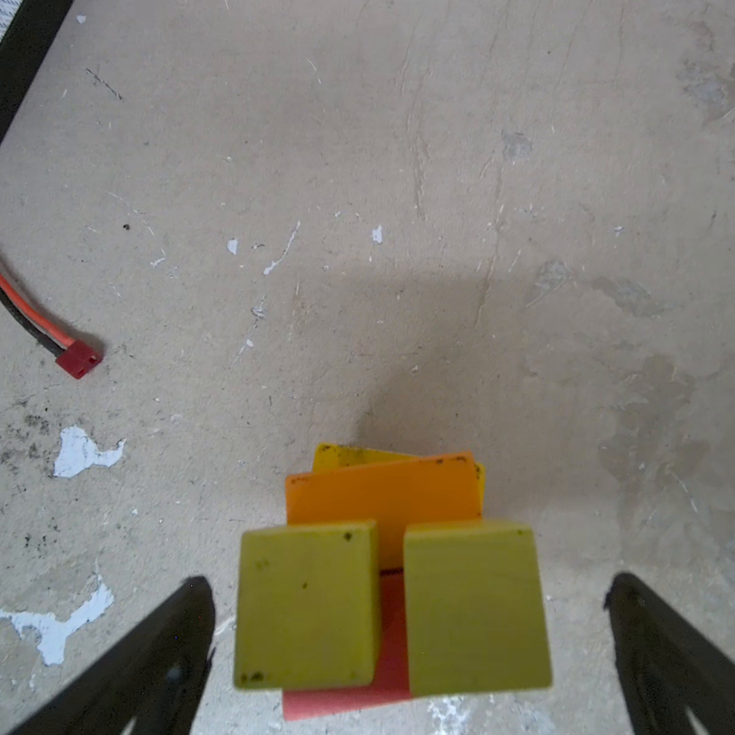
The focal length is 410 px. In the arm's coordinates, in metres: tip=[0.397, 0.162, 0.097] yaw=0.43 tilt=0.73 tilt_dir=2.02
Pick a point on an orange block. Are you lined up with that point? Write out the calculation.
Orange block: at (381, 497)
Where the gripper would land if lowered vertically: (404, 602)
Gap right in the picture ≈ -0.008 m
Gap up in the picture ≈ 0.021 m
Picture right, in the arm's axes = (cos(yaw), sin(yaw)) = (cos(0.43), sin(0.43)) = (0.909, 0.417)
Picture up, in the arm's axes = (-sin(yaw), cos(yaw)) = (-0.417, 0.909)
Move = gap right × picture right + gap up × picture up = -0.008 × (0.909, 0.417) + 0.021 × (-0.417, 0.909) = (-0.016, 0.016) m
New position = tip + move = (0.397, 0.162) + (-0.016, 0.016) = (0.381, 0.178) m
Distance to move = √((-0.016)² + 0.016²) = 0.023 m
Lined up (within 0.02 m)? 0.023 ≥ 0.02, so no
